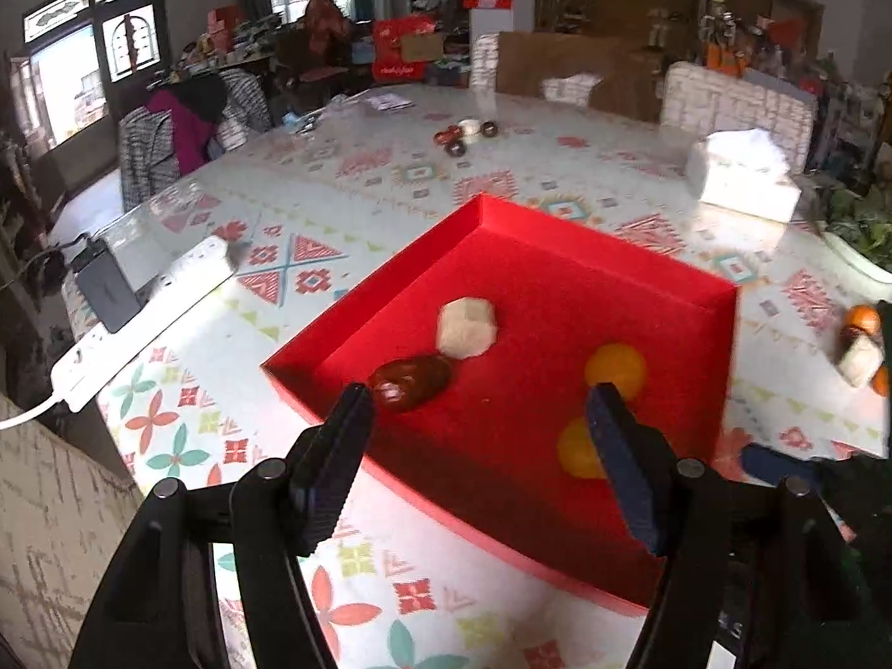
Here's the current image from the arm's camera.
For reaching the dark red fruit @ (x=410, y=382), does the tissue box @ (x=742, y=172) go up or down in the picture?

Down.

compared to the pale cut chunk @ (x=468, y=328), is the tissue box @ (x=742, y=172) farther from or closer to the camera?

Farther.

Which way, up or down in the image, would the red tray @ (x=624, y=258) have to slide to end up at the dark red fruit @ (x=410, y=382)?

Down.

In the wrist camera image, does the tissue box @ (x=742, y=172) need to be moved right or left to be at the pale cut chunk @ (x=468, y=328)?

Left.

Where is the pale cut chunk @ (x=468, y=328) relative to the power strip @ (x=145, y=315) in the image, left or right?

Right.

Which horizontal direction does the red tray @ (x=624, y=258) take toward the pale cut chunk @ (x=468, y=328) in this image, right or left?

Left.

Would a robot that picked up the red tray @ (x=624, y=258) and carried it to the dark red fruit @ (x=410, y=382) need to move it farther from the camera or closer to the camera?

Closer.

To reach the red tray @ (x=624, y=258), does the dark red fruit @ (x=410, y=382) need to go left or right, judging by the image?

Right.

